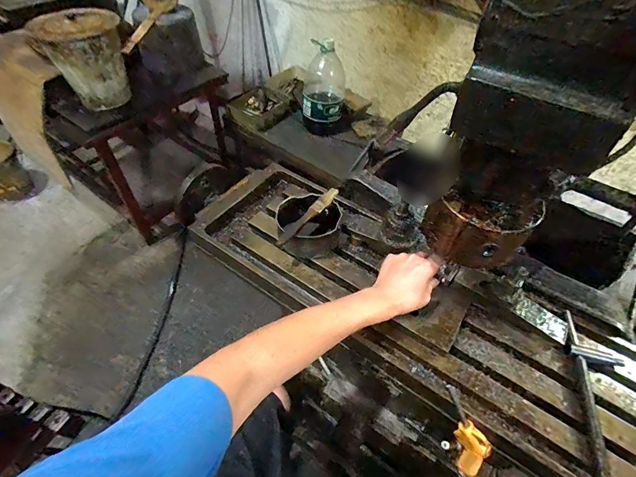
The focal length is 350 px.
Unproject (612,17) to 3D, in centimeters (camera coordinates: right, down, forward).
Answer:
(18.9, -14.2, 22.3)

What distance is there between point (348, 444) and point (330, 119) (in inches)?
50.47

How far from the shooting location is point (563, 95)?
263mm

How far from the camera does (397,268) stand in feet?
1.57

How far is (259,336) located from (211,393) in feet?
0.28

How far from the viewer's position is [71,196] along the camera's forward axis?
175.4 cm

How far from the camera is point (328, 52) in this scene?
4.449 feet

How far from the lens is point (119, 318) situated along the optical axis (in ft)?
4.92

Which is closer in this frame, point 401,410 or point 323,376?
point 401,410

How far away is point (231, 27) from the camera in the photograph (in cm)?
189.5

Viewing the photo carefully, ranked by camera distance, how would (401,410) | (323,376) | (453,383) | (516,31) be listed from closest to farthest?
(516,31) → (453,383) → (401,410) → (323,376)

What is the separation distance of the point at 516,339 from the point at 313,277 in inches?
12.64

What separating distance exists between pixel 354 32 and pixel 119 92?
1.08 meters

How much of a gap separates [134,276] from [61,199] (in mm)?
589

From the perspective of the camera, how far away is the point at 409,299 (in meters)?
0.46

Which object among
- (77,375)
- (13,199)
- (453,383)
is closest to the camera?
(453,383)

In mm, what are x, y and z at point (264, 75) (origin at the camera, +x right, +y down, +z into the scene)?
(-316, -967, 2057)

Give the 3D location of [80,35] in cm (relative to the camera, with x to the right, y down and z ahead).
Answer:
(-73.1, -62.6, 107.2)

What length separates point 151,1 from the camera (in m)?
1.36

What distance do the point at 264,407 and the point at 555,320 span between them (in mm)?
497

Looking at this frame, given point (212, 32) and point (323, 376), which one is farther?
point (212, 32)

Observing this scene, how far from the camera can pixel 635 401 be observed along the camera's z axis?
47.4cm

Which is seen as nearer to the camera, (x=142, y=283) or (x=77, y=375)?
(x=77, y=375)
